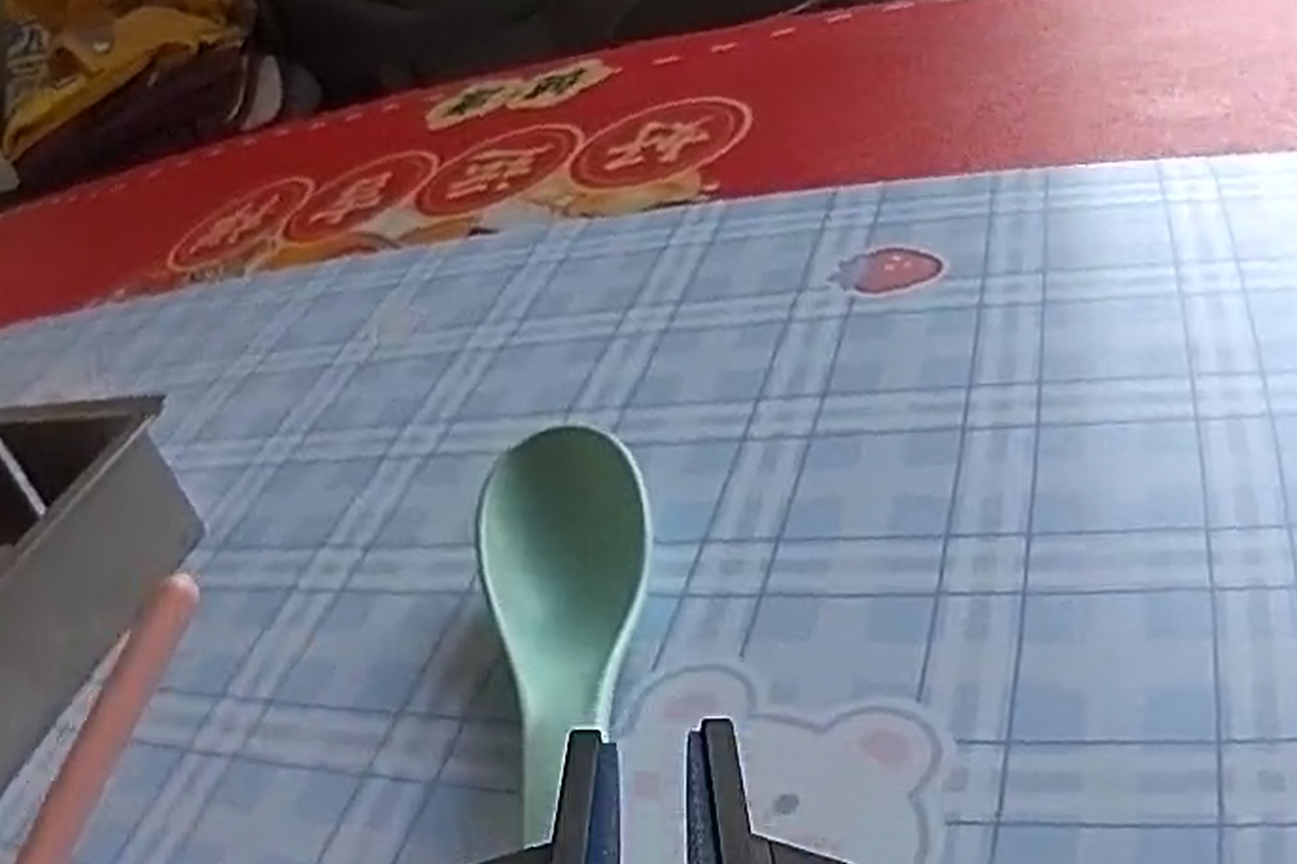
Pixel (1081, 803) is 0 millimetres above the table.
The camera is 150 millimetres above the table.
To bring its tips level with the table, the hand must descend 47 millimetres.
